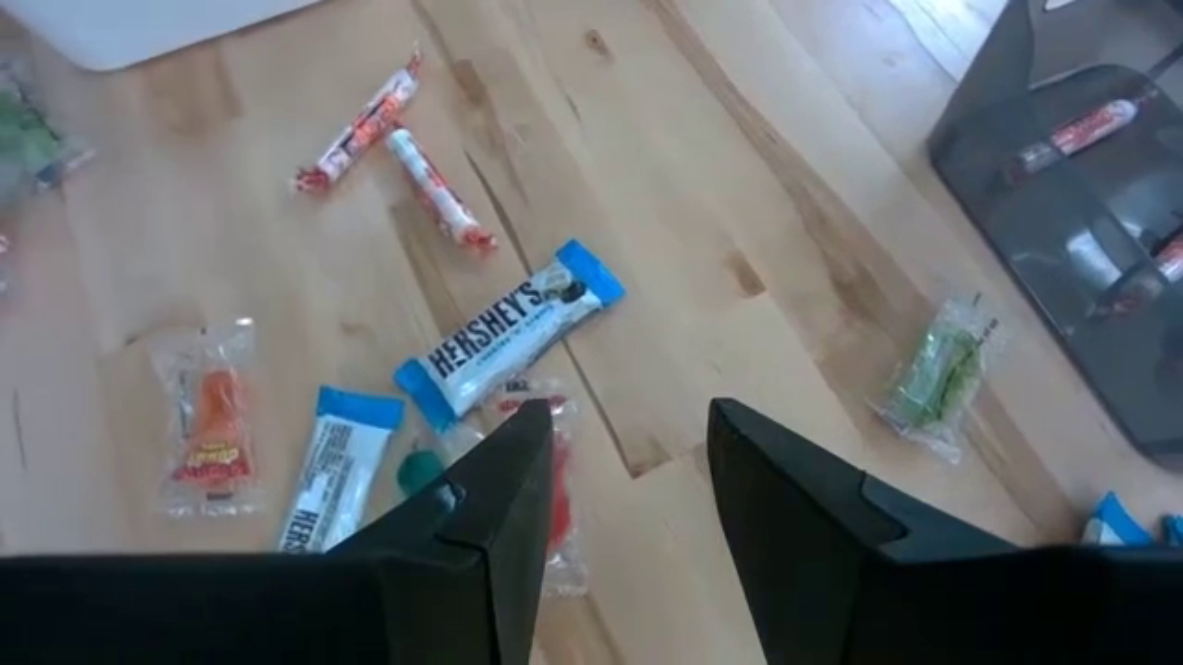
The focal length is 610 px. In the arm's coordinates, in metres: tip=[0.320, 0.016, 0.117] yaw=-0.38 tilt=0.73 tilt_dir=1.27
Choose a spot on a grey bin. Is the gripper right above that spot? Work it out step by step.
Grey bin: pixel (1091, 204)
Going straight down, the gripper lands at: (640, 498)
Error right in the image ≈ 0.160 m
Error up in the image ≈ 0.094 m
Image right, in the arm's axes = (cos(yaw), sin(yaw)) = (cos(-0.38), sin(-0.38)) = (0.929, -0.371)
Image up, in the arm's axes = (-sin(yaw), cos(yaw)) = (0.371, 0.929)
Move = error right × image right + error up × image up = 0.160 × (0.929, -0.371) + 0.094 × (0.371, 0.929) = (0.184, 0.028) m
New position = tip + move = (0.320, 0.016) + (0.184, 0.028) = (0.504, 0.044) m
Length of the move = √(0.184² + 0.028²) = 0.186 m
Lined up (within 0.02 m)? 0.186 ≥ 0.02, so no
